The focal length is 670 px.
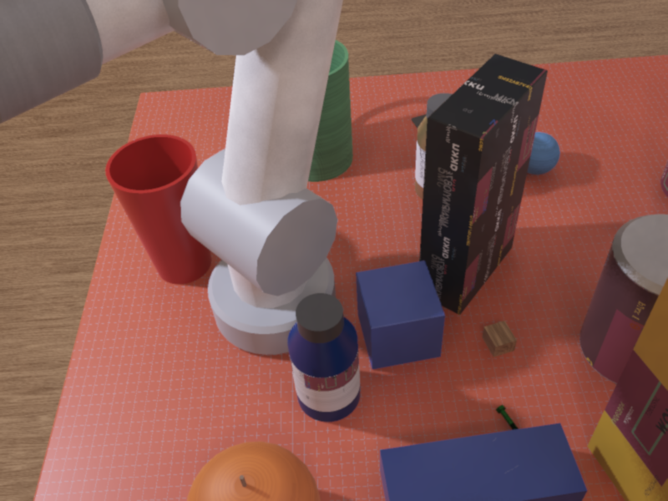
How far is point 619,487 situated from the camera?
43.2cm

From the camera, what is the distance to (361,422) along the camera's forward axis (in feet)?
1.569

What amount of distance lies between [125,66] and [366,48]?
36.30 inches

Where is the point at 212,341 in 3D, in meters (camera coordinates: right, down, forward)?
(-0.096, 0.072, 0.534)

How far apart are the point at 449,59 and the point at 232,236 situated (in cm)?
220.3

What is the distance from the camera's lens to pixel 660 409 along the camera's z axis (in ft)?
1.195

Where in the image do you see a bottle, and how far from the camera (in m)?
(324, 359), 0.427 m

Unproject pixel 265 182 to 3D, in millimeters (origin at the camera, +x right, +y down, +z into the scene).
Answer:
(-44, -44, 432)

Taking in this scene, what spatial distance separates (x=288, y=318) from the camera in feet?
1.643

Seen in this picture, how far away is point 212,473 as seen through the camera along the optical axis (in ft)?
1.269

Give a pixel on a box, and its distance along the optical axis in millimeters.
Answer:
(478, 175), 429 millimeters

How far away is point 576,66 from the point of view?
763mm

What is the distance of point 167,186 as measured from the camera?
488mm

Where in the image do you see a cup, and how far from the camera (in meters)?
(160, 204), 0.496 meters

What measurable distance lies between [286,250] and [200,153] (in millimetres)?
284

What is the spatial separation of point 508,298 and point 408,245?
0.099 meters

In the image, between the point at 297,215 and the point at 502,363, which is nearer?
the point at 297,215

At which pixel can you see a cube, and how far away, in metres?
(399, 314), 0.475 metres

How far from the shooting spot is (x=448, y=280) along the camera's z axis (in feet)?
1.694

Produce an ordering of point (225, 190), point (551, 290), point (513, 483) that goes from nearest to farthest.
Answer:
point (513, 483)
point (225, 190)
point (551, 290)

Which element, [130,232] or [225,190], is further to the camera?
[130,232]
